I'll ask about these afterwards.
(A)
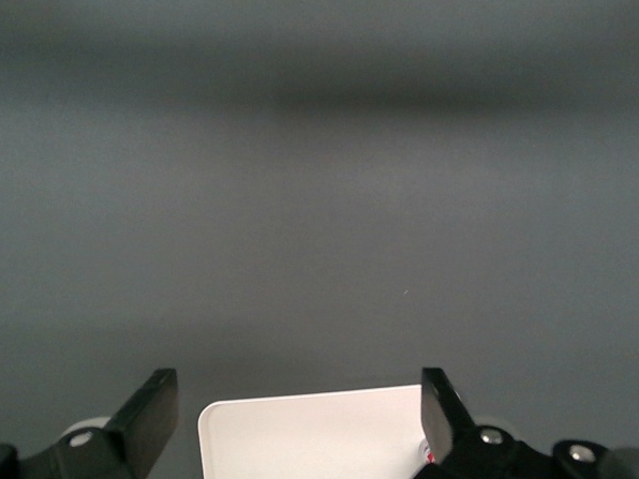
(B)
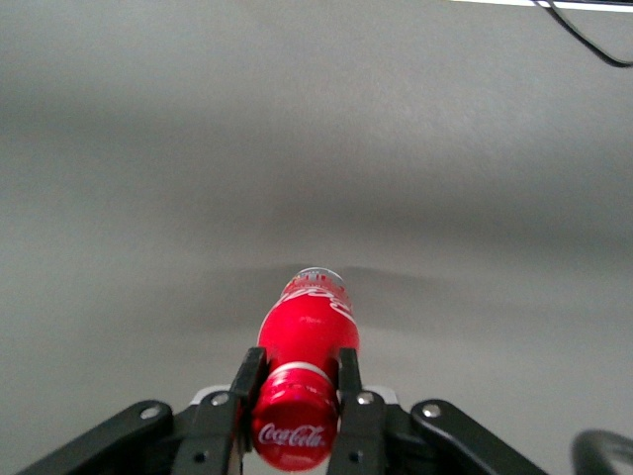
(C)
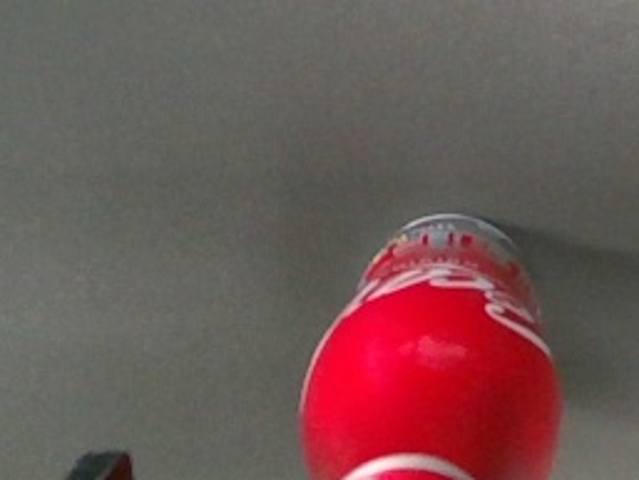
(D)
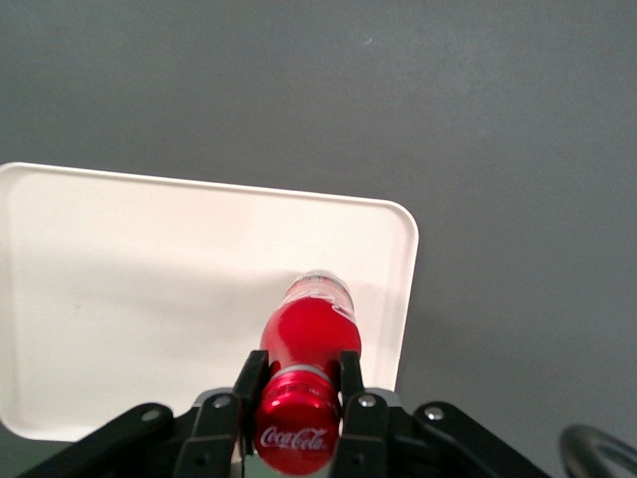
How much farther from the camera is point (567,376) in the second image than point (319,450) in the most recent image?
22.6 cm
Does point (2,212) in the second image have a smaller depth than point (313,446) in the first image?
Yep
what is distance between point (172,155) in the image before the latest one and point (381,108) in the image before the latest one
6.5 cm
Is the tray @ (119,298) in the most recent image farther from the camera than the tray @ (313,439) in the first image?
Nope
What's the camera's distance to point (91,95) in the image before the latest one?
30.2 cm
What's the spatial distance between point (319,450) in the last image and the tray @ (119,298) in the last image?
28.7 cm
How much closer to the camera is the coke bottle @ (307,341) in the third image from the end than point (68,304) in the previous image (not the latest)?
16.2 cm
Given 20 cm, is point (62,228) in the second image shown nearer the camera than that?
Nope
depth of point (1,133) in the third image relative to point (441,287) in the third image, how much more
12.2 cm
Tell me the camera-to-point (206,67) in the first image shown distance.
56.8 cm
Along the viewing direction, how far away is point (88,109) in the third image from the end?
31.9 cm
